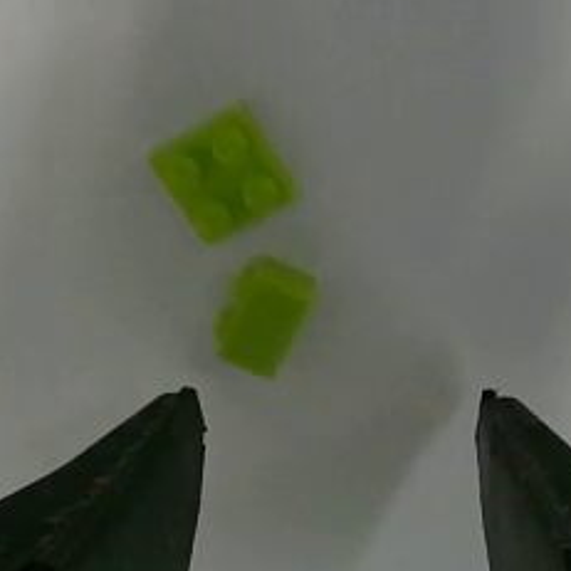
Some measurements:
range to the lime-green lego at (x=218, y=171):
13.9 centimeters
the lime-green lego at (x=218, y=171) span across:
1.6 centimeters
